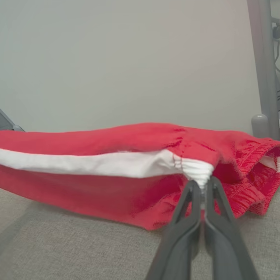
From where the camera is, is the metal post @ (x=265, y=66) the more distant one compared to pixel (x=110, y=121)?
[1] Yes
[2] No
[2] No
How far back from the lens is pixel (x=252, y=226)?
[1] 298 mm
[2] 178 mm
[2] 178 mm
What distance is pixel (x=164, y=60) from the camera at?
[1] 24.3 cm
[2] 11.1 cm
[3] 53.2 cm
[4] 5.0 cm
[3] 53.2 cm
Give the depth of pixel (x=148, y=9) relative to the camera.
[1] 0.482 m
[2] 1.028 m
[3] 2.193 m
[1] 0.482 m
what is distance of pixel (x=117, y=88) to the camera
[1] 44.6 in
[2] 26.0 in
[2] 26.0 in
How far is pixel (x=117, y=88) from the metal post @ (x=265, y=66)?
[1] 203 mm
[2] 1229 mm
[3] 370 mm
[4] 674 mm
[3] 370 mm
